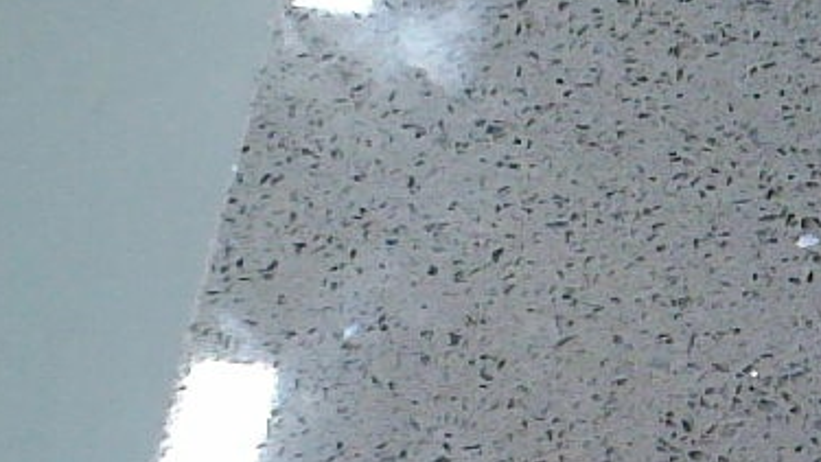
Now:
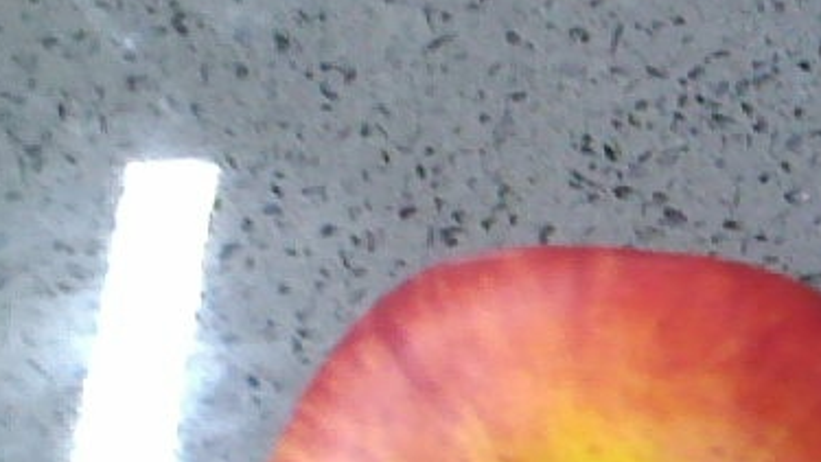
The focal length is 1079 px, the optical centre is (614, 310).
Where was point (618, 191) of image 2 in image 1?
[692, 454]
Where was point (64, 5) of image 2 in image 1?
[302, 308]
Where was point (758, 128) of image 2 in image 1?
[794, 411]
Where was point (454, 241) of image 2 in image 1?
out of view
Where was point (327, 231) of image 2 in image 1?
out of view
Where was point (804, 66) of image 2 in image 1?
out of view
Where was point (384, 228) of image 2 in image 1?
out of view
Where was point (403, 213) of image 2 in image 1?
out of view
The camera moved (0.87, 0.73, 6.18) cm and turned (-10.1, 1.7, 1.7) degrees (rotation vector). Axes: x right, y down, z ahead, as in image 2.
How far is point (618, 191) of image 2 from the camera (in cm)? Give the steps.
In image 1: (692, 454)
Lens distortion: small
Corrected for the turn = (692, 454) rotated by (10.1, -1.7, -1.7) degrees = (661, 261)
Shift in y = 261 − 191 = 70 px
Pixels from centre = 261 − 310 = -49 px
Depth = (focal length × move down − pixels from centre × move ahead) / shift = (1079 × 0.73 − (-49) × 6.18) / 70 = (787.67 − (-302.82)) / 70 = 1090.49 / 70 = 15.6 cm
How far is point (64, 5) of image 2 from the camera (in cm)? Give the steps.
In image 1: (302, 308)
Lens distortion: small
Corrected for the turn = (302, 308) rotated by (10.1, -1.7, -1.7) degrees = (259, 125)
Shift in x = 259 − 64 = 195 px
Pixels from centre = 259 − 614 = -355 px
Depth = (focal length × move right − pixels from centre × move ahead) / shift = (1079 × 0.87 − (-355) × 6.18) / 195 = (938.73 − (-2193.9)) / 195 = 3132.63 / 195 = 16.1 cm
